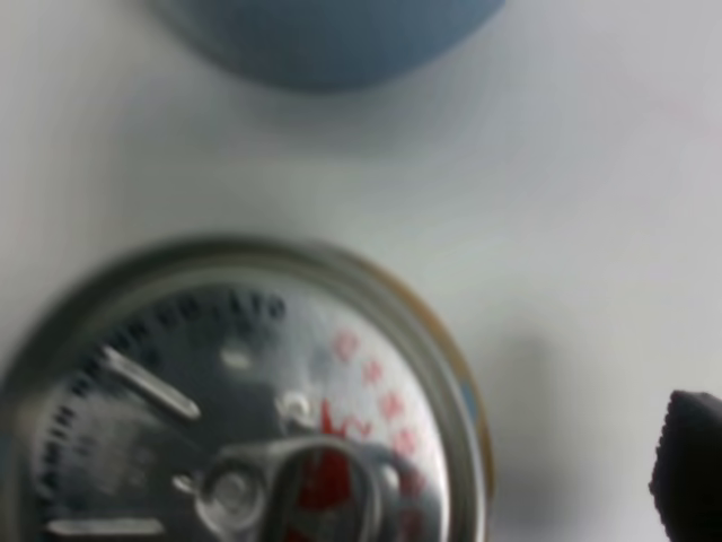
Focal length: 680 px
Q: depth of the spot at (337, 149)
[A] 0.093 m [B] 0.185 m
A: B
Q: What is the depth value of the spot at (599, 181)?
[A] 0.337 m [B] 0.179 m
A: B
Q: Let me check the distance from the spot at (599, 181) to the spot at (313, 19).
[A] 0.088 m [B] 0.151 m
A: A
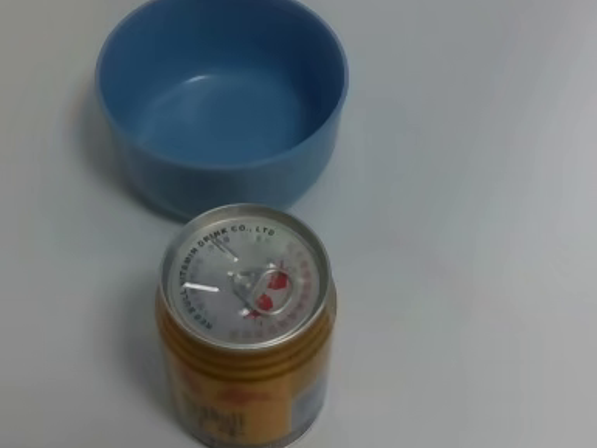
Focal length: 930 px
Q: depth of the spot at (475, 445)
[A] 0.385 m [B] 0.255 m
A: A
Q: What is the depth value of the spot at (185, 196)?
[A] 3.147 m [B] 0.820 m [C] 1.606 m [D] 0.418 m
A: D
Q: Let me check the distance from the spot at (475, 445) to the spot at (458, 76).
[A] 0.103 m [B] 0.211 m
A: B
